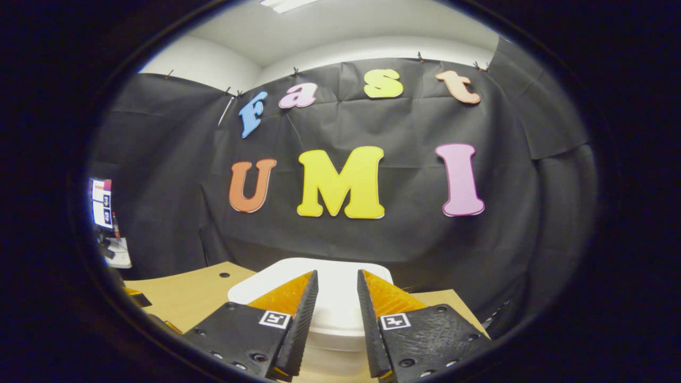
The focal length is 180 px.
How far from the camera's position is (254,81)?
1.075 metres

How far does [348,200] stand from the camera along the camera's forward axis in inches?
25.45

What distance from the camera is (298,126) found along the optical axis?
2.453ft

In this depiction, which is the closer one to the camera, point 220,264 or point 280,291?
point 280,291

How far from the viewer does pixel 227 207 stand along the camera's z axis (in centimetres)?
80.3

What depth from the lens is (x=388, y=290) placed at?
0.106 meters

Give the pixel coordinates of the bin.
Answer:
[340,298]

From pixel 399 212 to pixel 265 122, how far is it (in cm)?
88.5

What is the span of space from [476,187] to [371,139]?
18.40 inches

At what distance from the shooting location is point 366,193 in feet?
2.052

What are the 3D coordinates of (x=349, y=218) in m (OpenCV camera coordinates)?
(0.024, 0.089, 0.641)

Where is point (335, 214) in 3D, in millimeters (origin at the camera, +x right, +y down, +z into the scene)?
(-29, 75, 655)

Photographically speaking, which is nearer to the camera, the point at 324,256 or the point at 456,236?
the point at 456,236

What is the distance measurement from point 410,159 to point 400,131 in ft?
0.482

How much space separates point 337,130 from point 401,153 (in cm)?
30.6

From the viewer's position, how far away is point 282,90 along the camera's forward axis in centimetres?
82.3

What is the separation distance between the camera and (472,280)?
44.8cm
